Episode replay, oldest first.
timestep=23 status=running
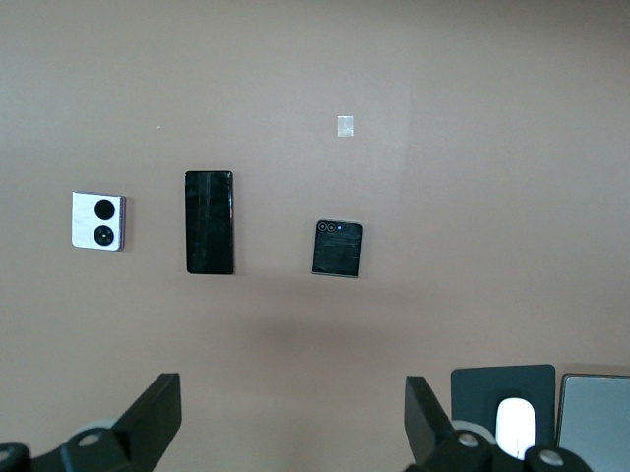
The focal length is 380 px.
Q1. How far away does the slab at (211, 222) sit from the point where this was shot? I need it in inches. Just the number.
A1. 22.7

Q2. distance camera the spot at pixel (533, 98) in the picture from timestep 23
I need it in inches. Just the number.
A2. 21.3

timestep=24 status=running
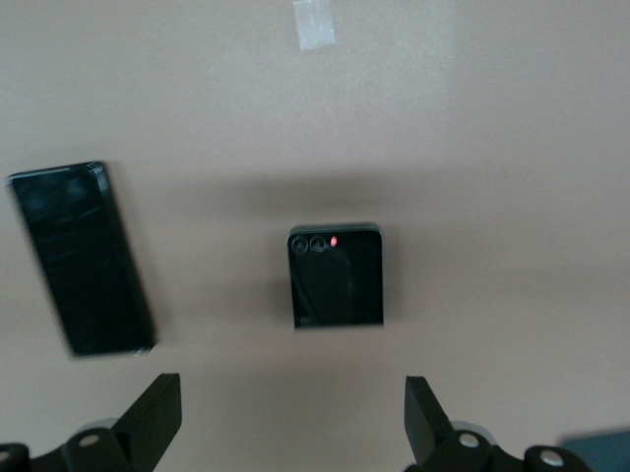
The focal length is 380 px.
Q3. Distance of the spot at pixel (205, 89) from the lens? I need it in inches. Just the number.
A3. 10.5

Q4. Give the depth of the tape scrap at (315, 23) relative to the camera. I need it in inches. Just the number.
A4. 9.9

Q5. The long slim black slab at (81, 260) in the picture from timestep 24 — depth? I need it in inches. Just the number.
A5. 11.8

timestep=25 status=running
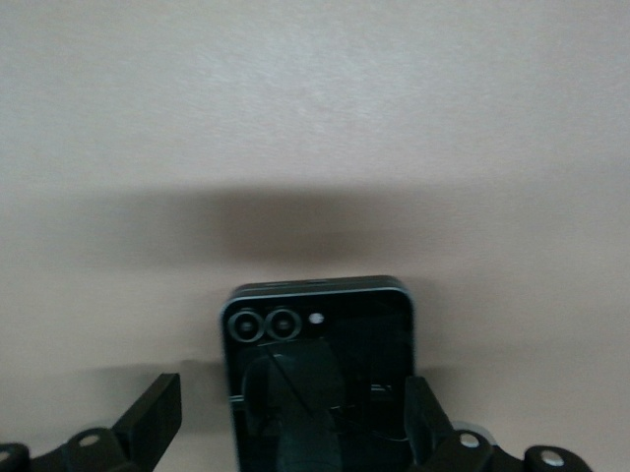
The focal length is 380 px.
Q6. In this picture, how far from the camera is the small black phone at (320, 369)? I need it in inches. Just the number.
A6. 5.5

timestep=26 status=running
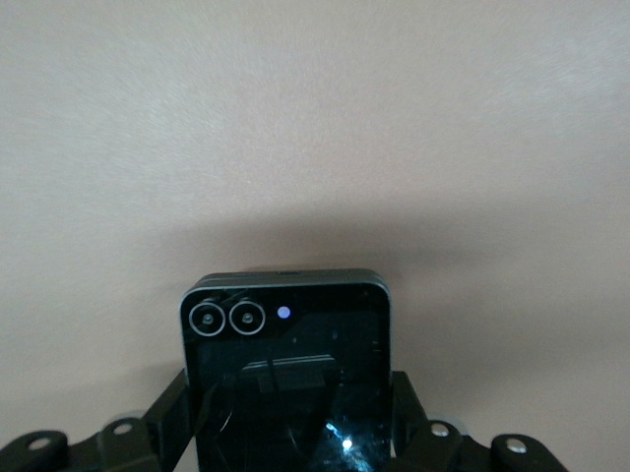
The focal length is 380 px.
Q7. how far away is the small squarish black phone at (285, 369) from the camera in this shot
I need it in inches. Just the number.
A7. 5.1

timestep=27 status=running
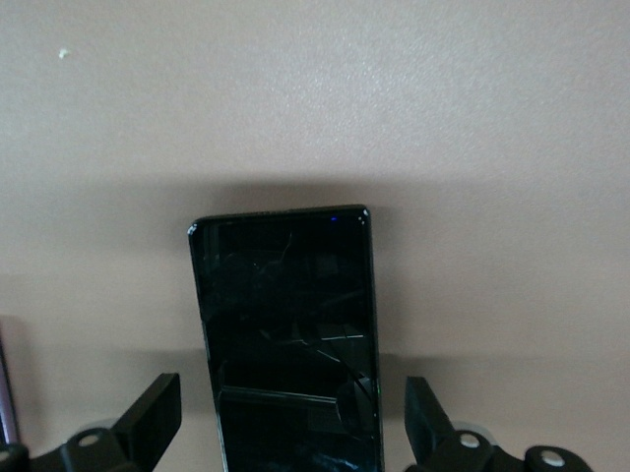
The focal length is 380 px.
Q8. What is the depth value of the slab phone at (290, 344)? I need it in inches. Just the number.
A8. 5.5

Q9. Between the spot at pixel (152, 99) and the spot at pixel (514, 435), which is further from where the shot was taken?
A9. spot at pixel (514, 435)

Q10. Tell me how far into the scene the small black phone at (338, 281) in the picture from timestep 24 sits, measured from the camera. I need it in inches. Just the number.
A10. 11.4

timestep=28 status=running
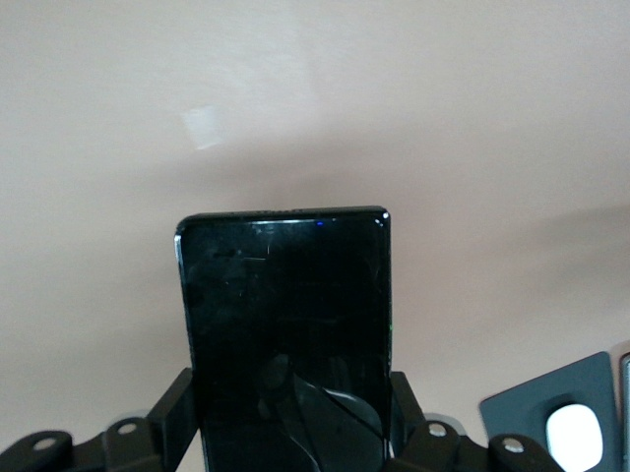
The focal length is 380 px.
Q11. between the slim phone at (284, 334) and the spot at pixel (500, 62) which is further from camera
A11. spot at pixel (500, 62)

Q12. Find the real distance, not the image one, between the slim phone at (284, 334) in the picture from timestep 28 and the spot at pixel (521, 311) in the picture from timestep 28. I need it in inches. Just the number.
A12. 13.8

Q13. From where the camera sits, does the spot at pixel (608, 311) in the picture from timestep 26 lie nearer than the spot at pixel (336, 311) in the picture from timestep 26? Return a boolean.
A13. false

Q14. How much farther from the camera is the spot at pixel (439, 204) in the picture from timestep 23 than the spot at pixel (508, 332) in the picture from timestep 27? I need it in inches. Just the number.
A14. 16.0

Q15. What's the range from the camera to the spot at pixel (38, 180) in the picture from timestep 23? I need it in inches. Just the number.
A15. 22.9

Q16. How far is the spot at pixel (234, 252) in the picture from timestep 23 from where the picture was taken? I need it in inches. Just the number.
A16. 23.0

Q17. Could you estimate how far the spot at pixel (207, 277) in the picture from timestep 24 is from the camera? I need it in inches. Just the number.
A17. 12.2

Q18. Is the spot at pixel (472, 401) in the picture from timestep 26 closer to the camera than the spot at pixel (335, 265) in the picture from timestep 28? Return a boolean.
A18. false

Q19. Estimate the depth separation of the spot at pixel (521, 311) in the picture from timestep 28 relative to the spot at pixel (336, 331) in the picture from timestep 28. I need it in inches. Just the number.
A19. 10.5

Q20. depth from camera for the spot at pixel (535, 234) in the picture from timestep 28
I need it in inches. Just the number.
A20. 14.7

